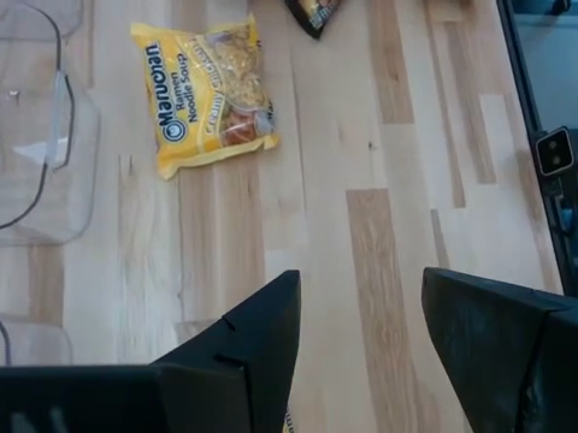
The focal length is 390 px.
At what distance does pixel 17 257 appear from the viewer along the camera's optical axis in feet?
1.180

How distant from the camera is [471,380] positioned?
0.244 feet

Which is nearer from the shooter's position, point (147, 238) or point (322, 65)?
point (147, 238)

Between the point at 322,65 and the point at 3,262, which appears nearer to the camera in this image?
the point at 3,262

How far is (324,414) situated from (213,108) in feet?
0.982

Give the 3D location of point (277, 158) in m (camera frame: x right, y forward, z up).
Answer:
(-0.011, 0.404, 0.060)

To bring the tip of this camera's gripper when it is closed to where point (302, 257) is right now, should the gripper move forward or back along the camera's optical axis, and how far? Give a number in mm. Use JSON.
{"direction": "forward", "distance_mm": 274}

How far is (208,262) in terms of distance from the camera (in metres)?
0.373

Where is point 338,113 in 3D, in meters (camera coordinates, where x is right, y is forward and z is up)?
(0.055, 0.423, 0.112)

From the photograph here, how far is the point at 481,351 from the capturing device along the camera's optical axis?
0.071m

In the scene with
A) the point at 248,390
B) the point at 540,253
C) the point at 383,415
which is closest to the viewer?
the point at 248,390

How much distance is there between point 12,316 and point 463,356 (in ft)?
1.263

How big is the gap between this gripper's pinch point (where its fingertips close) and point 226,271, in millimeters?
277

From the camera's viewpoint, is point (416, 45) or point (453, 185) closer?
point (453, 185)

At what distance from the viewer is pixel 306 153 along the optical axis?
0.408 m

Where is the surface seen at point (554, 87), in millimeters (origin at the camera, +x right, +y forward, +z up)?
(1008, 1388, 493)

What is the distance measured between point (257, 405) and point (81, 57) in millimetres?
445

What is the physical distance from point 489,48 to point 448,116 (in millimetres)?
117

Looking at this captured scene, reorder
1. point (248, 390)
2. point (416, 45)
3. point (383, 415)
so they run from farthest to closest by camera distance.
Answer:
point (416, 45) → point (383, 415) → point (248, 390)

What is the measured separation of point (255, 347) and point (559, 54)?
6.071ft

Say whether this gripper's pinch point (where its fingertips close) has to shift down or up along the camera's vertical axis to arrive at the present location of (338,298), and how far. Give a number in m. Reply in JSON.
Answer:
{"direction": "down", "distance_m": 0.060}

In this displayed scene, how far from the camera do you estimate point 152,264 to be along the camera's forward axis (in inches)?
14.50

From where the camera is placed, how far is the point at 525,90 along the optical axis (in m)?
0.453

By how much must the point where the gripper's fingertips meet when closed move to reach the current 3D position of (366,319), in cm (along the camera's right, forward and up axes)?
(5.5, 26.4, -8.0)

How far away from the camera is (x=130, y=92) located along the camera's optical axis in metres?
0.407

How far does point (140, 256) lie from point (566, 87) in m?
1.666

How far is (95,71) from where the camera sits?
1.341 ft
